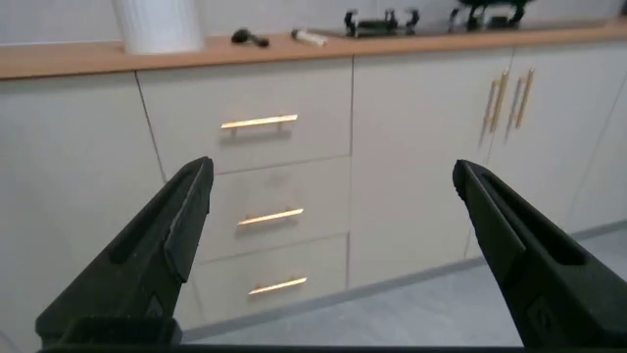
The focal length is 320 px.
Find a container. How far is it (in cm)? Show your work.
Location: (157, 25)
Endpoints: (120, 27), (199, 25)
Size in the image = √((199 − 120)² + (27 − 25)²) = 79 px
Actual size ≈ 14.1 cm
Depth = focal length × actual size ÷ size in the image = 320 × 14.1 ÷ 79 = 57.1 cm
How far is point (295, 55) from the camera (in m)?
0.638
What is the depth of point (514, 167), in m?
1.041
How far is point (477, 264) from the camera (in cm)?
113.3
